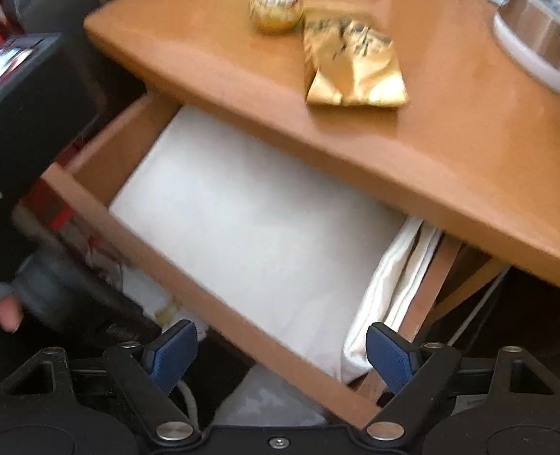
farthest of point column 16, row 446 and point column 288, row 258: point column 288, row 258
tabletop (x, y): column 471, row 173
